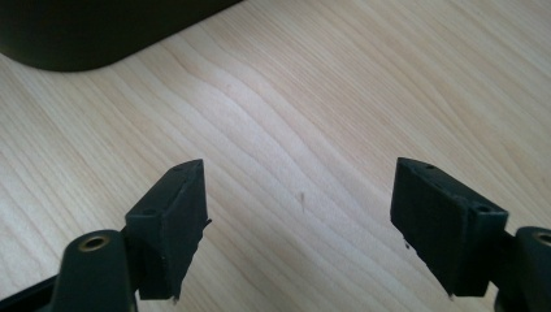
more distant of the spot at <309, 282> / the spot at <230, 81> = the spot at <230, 81>
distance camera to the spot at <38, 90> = 5.5 in
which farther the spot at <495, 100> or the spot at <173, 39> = the spot at <495, 100>
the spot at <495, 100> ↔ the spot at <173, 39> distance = 9.2 in
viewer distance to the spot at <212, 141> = 5.9 in
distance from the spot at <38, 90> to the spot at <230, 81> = 3.8 in
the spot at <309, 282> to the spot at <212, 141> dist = 3.4 in
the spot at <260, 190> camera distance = 5.7 in
